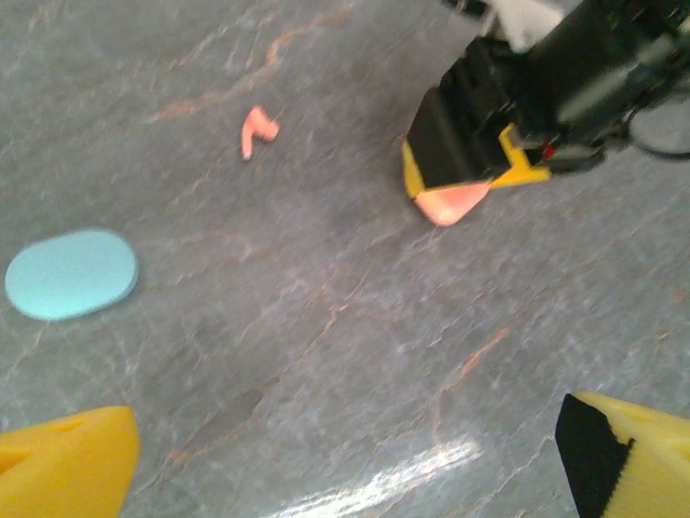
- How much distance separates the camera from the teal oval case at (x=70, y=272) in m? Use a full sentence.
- Seen from the camera, the teal oval case at (x=70, y=272) lies at a depth of 0.215 m.
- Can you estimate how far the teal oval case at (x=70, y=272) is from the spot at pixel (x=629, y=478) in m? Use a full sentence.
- The spot at pixel (x=629, y=478) and the teal oval case at (x=70, y=272) sit about 0.238 m from each other.
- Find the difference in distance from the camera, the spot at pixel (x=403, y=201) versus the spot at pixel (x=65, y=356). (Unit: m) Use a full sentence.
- From the viewpoint, the spot at pixel (x=403, y=201) is farther than the spot at pixel (x=65, y=356) by approximately 0.078 m.
